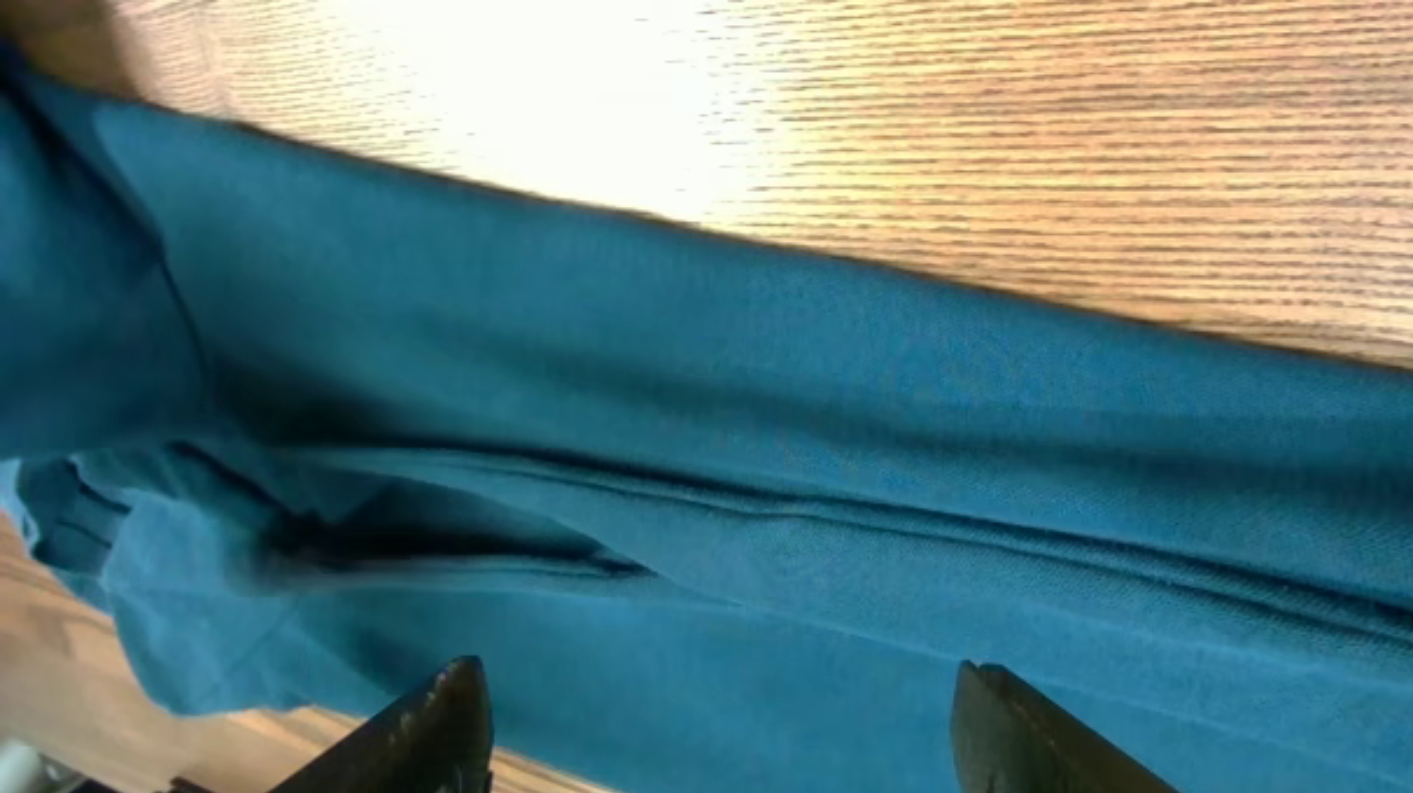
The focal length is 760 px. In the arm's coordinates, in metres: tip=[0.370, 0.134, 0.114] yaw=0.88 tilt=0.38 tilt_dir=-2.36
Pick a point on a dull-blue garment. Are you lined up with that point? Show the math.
Dull-blue garment: at (427, 418)
Where the gripper would land: (907, 399)
Offset right in the picture ≈ -0.166 m
Offset up in the picture ≈ -0.033 m
Picture right, in the arm's axes = (cos(yaw), sin(yaw)) = (cos(0.88), sin(0.88)) = (0.637, 0.771)
Picture up, in the arm's axes = (-sin(yaw), cos(yaw)) = (-0.771, 0.637)
Move = offset right × picture right + offset up × picture up = -0.166 × (0.637, 0.771) + (-0.033) × (-0.771, 0.637) = (-0.080, -0.149) m
Target = tip + move = (0.370, 0.134) + (-0.080, -0.149) = (0.290, -0.015) m
Length of the move = √((-0.080)² + (-0.149)²) = 0.169 m
Lined up (within 0.02 m)? 0.169 ≥ 0.02, so no
